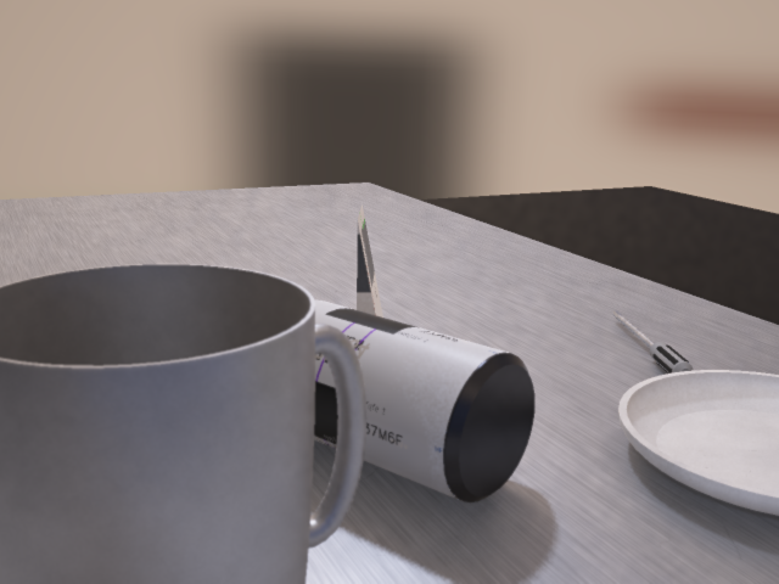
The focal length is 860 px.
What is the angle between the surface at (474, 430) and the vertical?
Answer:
0 deg.
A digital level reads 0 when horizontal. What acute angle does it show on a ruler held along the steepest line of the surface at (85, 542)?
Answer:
88 deg.
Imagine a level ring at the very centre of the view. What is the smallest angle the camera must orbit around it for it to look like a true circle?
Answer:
74 deg.
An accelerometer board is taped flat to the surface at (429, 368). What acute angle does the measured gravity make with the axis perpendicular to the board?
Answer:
34 deg.
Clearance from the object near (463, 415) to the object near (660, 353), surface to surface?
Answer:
16 centimetres.
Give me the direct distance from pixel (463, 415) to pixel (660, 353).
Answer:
23 centimetres.
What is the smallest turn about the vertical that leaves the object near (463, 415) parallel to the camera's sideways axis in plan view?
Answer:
41 deg.
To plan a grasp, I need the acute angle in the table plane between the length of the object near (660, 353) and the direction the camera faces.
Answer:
6 deg.
